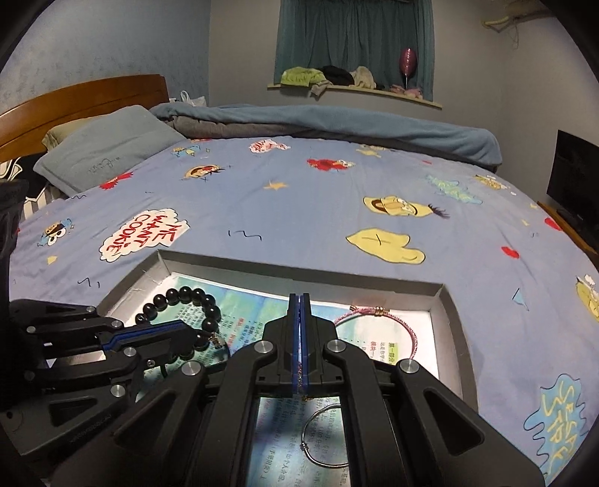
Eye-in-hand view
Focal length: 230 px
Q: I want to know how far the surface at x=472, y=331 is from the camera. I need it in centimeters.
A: 15.6 centimeters.
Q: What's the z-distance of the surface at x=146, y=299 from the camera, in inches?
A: 8.1 inches.
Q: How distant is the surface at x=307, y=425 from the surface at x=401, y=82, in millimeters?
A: 2885 millimeters.
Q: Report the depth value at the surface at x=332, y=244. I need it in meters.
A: 0.280 meters.
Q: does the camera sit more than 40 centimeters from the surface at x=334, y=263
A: No.
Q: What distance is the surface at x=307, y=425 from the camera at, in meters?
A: 0.114 meters.
